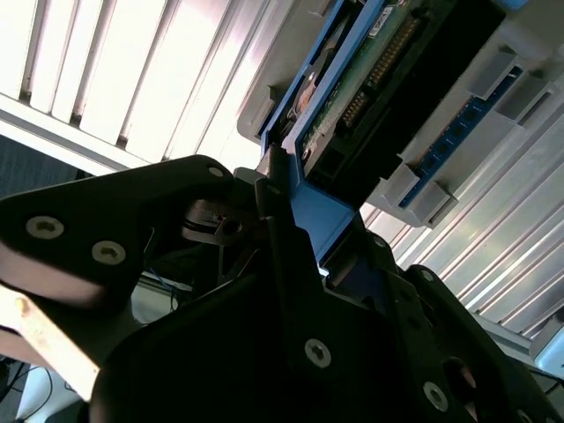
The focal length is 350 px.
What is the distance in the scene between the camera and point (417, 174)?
0.981 feet

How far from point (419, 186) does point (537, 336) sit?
0.974ft

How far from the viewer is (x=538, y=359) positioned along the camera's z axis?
41.1cm

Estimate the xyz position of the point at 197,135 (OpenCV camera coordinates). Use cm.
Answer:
(-7.2, -6.4, 30.0)

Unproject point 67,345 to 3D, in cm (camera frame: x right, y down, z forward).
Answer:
(-3.7, 2.4, 6.1)

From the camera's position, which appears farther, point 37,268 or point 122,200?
point 122,200

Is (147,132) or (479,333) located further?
(147,132)

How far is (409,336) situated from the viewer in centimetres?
7.9

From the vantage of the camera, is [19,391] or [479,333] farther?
[19,391]

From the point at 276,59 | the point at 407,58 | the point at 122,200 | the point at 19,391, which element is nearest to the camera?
the point at 122,200

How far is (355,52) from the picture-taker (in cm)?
13.7

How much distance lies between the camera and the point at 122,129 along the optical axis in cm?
29.7

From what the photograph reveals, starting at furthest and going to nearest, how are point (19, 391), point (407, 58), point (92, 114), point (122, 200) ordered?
point (19, 391)
point (92, 114)
point (407, 58)
point (122, 200)

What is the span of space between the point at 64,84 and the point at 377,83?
0.269 metres

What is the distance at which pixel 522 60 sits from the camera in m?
0.249

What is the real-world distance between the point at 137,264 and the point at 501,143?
1.104 feet

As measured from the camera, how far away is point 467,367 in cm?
9.1

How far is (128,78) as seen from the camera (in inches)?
10.83

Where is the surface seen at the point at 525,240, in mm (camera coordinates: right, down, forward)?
(259, 32, 365)

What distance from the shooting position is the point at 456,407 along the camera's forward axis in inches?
2.65

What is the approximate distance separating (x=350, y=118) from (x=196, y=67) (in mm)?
198

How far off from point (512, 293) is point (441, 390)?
1.358 feet

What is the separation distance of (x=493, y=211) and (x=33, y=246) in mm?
383
